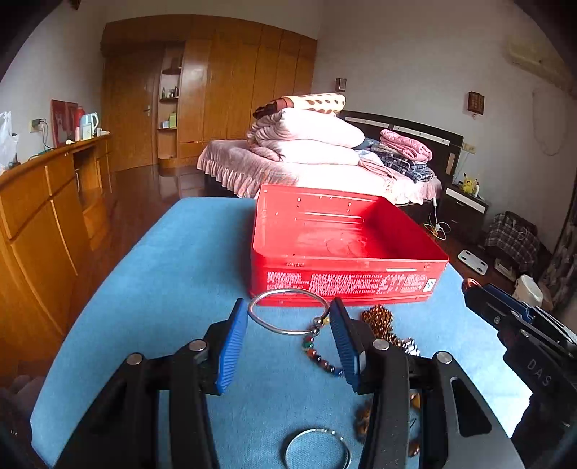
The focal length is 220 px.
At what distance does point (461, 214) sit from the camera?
1628 mm

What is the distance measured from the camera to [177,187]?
2246mm

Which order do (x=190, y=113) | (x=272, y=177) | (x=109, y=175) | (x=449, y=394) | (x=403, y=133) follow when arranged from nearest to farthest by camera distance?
(x=449, y=394)
(x=272, y=177)
(x=109, y=175)
(x=403, y=133)
(x=190, y=113)

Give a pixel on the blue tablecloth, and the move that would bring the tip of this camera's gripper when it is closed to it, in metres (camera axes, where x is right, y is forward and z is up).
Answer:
(151, 324), offset (-0.142, 0.058, -0.047)

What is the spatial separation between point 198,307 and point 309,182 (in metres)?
0.893

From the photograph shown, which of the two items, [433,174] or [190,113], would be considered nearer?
[433,174]

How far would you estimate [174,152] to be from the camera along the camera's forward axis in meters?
2.905

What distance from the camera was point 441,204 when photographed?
1.803m

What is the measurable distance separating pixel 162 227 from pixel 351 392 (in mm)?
383

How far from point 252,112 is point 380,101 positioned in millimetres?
1968

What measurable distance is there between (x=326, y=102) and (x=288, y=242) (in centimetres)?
118.0

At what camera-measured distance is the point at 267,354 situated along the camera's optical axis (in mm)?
185

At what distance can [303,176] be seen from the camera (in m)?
0.993

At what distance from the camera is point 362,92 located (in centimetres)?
253.6

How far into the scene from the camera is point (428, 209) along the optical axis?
184.9 cm

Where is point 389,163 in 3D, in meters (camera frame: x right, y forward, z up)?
(0.868, 1.672, 0.710)

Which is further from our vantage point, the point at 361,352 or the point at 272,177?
the point at 272,177

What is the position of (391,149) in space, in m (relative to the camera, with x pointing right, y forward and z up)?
(0.889, 1.648, 0.832)
